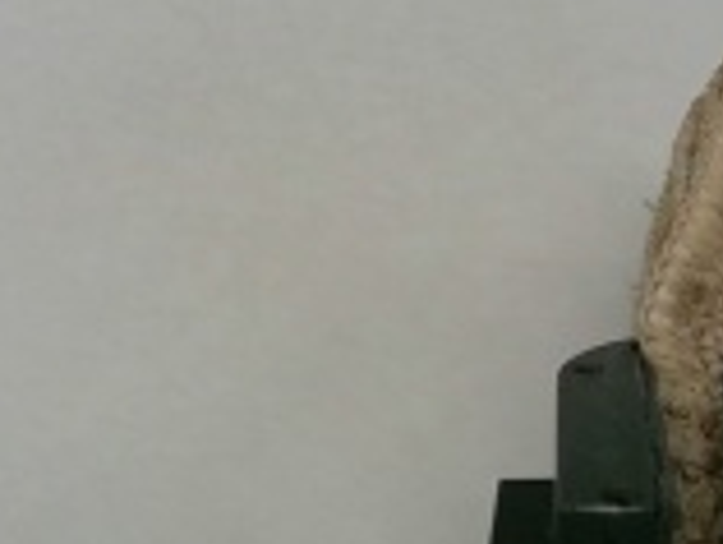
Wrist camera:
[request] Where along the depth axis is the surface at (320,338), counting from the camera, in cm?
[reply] 17.3
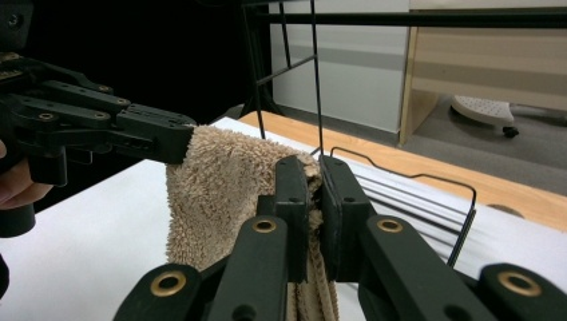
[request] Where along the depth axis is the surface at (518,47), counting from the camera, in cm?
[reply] 107.9
